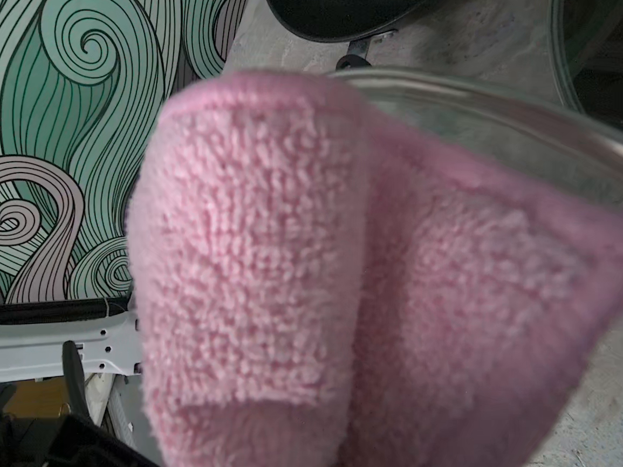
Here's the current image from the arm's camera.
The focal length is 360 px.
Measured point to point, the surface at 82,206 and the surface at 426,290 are 68.3 cm apart.
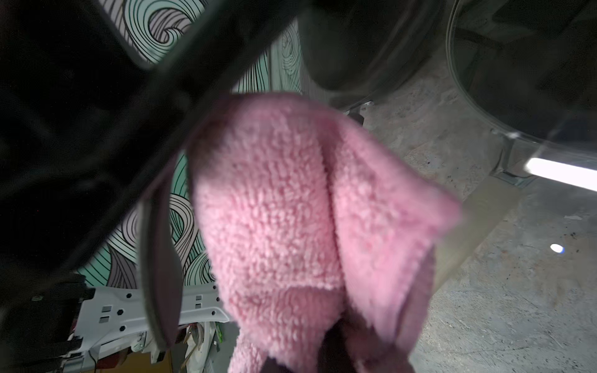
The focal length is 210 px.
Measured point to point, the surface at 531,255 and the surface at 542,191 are 7.0 cm apart.
